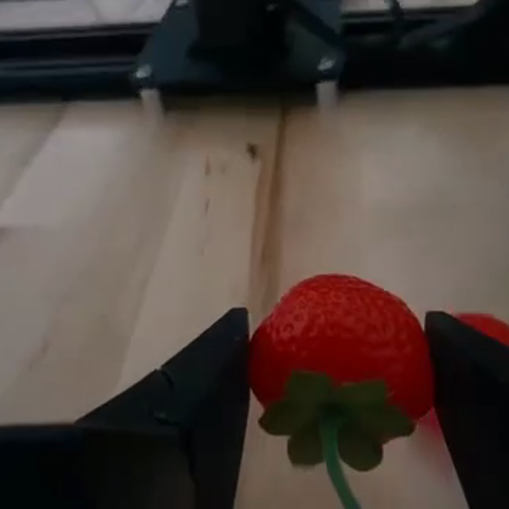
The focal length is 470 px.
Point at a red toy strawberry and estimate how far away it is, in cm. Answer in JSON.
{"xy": [341, 367], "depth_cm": 9.1}
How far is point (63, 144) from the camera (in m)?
0.28
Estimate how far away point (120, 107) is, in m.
0.30
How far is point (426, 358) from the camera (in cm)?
9.6
